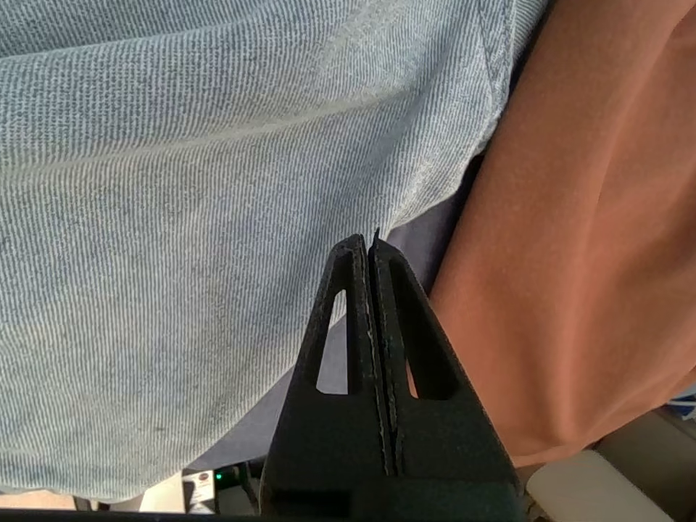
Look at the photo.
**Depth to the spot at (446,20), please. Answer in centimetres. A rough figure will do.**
about 13 centimetres

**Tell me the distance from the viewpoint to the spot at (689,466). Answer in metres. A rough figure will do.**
about 1.21 metres

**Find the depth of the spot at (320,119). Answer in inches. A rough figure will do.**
about 6 inches

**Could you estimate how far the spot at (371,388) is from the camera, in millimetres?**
about 84 millimetres

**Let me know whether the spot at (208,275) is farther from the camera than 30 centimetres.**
no

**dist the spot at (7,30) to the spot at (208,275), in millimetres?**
about 82 millimetres

